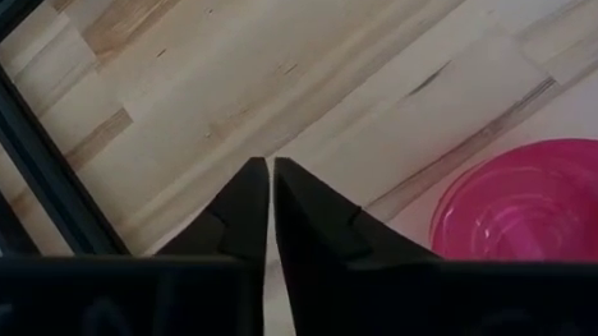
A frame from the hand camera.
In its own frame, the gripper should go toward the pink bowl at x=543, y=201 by 15.2 cm right and 6.5 cm down.
